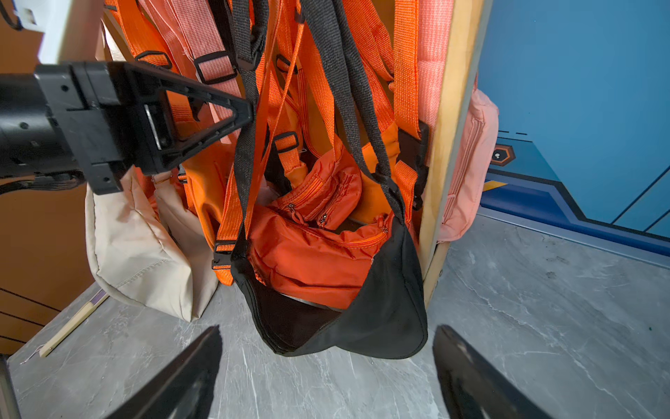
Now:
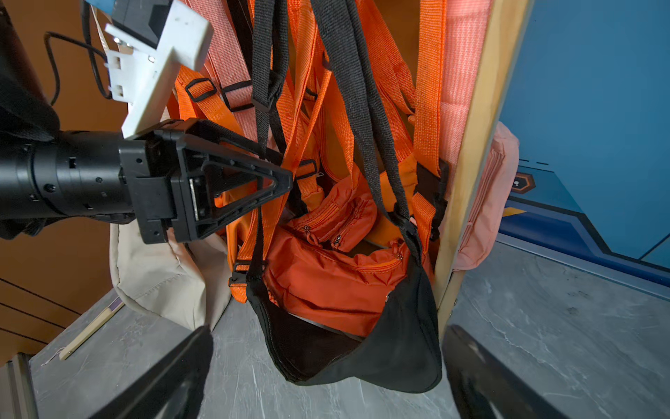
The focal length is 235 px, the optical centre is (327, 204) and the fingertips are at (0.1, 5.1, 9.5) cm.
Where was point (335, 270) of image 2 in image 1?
[322, 247]
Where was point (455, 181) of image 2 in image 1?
[435, 141]
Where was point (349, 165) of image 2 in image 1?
[331, 137]
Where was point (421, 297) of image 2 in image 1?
[405, 254]
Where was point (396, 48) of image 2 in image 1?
[373, 8]
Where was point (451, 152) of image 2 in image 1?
[430, 114]
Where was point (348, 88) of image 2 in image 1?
[323, 37]
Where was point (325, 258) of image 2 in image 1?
[311, 235]
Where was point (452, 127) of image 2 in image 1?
[431, 86]
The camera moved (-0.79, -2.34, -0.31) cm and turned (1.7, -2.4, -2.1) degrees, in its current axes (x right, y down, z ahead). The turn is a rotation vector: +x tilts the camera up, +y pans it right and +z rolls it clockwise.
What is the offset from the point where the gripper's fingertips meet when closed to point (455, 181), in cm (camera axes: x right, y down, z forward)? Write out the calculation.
In image 1: (435, 141)
Lens distortion: small, but non-square pixels can throw off triangulation
Depth by eye ≈ 20.5 cm
Right of the camera = (x − centre x) × depth / focal length = (455 − 327) × 20.5 / 235 = 11.2 cm
Down from the camera = (y − centre y) × depth / focal length = (181 − 204) × 20.5 / 235 = -2.0 cm
Offset = (right, down, depth) − fingertips = (11.2, -2.0, 20.5) − (0.1, 5.1, 9.5) = (11.1, -7.1, 11.0) cm
Between the fingers? no
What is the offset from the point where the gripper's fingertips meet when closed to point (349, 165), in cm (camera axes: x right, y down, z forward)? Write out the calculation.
In image 1: (331, 137)
Lens distortion: small
With the camera's turn undone = (331, 137) rotated by (-1.7, 2.4, 2.1) degrees = (343, 145)
Disparity in y = 145 − 165 = -20 px
Pixels from centre = 145 − 204 = -59 px
Depth = (focal length × move down − pixels from centre × move ahead) / disparity = (235 × (-2.34) − (-59) × (-0.31)) / (-20) = (-549.9 − 18.29) / (-20) = -568.19 / (-20) = 28.4 cm
Right of the camera ≈ 2.7 cm
Down from the camera ≈ -4.4 cm
Offset = (right, down, depth) − fingertips = (2.7, -4.4, 28.4) − (0.1, 5.1, 9.5) = (2.6, -9.5, 18.9) cm
Between the fingers? no
